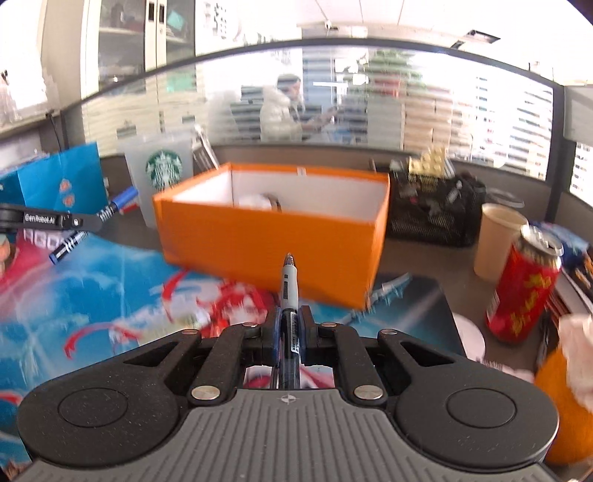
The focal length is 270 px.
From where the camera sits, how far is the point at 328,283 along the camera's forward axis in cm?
29.1

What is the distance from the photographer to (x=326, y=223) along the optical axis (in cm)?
26.1

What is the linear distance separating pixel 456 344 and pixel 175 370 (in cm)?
27.5

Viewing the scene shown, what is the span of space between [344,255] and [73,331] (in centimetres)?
33.6

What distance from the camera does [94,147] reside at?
55.6 cm

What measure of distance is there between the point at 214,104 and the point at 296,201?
0.314 m

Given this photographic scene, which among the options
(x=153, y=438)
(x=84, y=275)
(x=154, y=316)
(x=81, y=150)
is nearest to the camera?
(x=153, y=438)

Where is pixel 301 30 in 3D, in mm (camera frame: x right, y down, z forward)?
(287, -3915, 3903)

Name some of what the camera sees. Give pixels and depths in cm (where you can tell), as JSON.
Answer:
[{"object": "paper cup", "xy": [497, 241], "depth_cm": 29.5}, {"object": "orange box", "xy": [267, 241], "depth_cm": 29.5}, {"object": "red can", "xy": [523, 286]}, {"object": "black mesh organizer", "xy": [434, 215]}, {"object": "printed mat", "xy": [93, 297], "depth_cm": 31.8}, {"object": "grey pen", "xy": [288, 282], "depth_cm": 13.6}]

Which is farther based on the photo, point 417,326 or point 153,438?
point 417,326

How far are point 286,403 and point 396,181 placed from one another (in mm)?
433

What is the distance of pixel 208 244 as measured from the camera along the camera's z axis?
332 mm

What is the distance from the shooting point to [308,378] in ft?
0.721

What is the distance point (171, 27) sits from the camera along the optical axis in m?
1.021

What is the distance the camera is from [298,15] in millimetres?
3334

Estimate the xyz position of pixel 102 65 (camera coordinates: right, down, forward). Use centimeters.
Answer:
(-72.2, -71.0, 73.1)

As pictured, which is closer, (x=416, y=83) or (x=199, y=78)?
(x=416, y=83)

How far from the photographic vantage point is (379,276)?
1.151 feet
